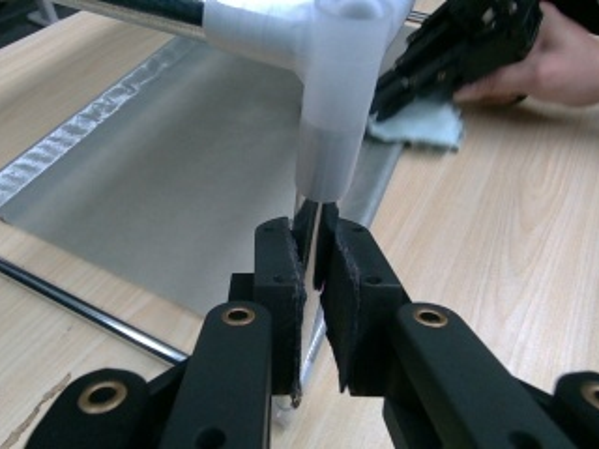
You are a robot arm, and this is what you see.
pixel column 560, row 176 observed depth ... 34.2cm
range to the cloth at column 423, row 126 ... 34.9cm
range pixel column 14, row 287 to the cloth at column 423, row 126 ... 32.7cm
depth at pixel column 58, row 266 ... 25.7cm
shallower of pixel column 463, row 270 and the white corner joint at column 336, row 96 ... the white corner joint at column 336, row 96
pixel column 491, row 25 range from camera ... 29.7cm
